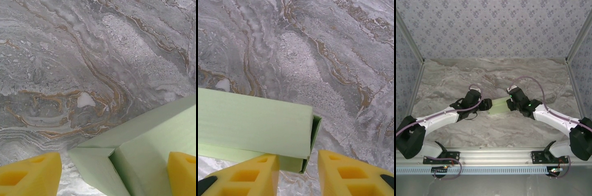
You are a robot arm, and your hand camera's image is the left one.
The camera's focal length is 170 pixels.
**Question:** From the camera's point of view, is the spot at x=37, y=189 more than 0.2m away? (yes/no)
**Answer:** No.

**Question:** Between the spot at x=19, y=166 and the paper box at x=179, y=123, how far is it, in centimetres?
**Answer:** Approximately 9cm.

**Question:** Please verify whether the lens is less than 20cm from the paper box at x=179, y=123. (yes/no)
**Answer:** Yes.

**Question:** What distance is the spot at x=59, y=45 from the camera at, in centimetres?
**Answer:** Approximately 20cm.

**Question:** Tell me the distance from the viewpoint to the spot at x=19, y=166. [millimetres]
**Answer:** Approximately 76mm.

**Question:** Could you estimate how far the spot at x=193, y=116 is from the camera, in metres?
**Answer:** Approximately 0.11m.

